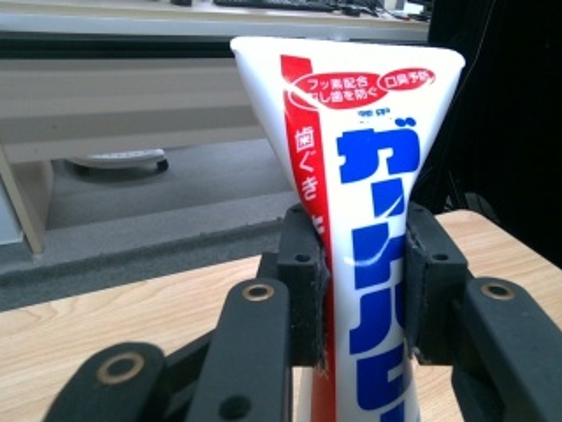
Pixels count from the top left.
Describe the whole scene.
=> In the foreground, black gripper jaws hold an upright white tube with bold blue and red Japanese text over a light wood-grain tabletop. Behind it is a grey floor, part of a wheeled base, and a desk with some dark equipment on top. The right side of the background is mostly black.
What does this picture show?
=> A black robotic gripper is squeezing a white tube with red and blue Japanese printing above a light wood surface.
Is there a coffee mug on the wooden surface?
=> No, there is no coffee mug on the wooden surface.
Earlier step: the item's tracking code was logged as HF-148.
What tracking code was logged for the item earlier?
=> The tracking code logged earlier was HF-148.
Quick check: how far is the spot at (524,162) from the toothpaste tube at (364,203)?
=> 121.5 cm
